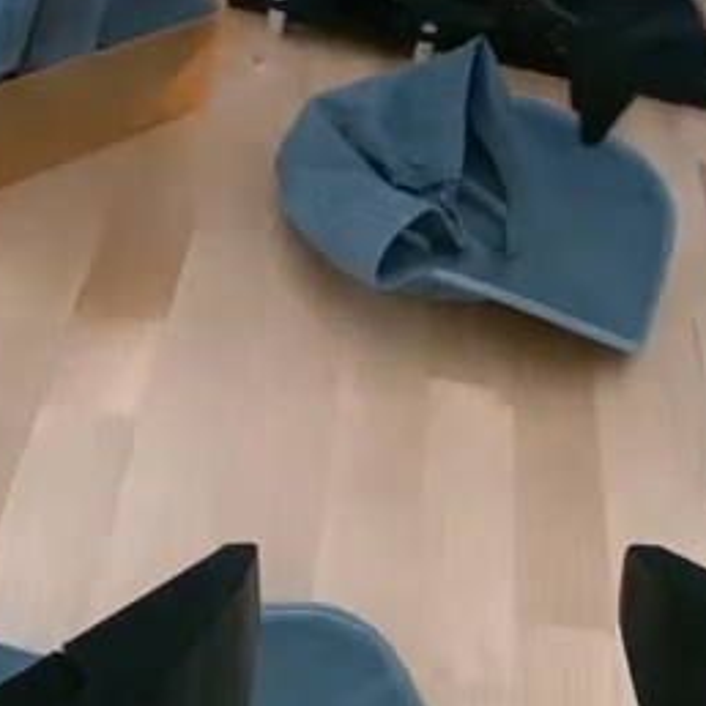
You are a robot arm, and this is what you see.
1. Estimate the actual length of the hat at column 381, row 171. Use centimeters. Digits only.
23.1
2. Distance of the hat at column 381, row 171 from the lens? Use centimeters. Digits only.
53.0
